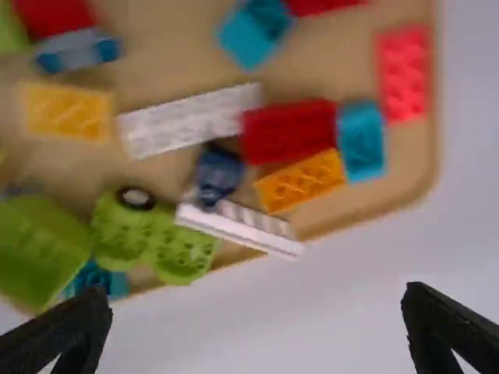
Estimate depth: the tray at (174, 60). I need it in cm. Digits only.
20.3
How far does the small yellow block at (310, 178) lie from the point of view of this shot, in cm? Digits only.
22.8
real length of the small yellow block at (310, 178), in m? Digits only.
0.066
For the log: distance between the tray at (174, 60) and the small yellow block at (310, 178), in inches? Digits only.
5.0
